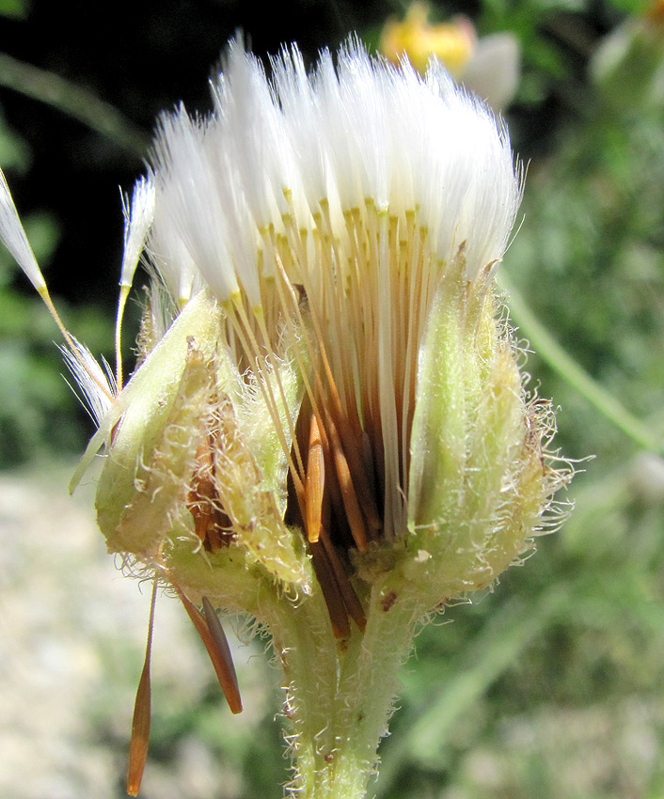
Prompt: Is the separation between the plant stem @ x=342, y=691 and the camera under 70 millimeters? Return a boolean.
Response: True

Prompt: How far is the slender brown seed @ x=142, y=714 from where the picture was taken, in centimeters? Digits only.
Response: 4.0

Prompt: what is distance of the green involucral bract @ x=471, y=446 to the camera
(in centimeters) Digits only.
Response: 3.8

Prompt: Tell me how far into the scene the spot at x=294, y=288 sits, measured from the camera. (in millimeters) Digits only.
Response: 41

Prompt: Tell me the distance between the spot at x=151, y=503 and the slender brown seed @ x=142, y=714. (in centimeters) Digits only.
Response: 0.8

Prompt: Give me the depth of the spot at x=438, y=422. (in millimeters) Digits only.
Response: 37

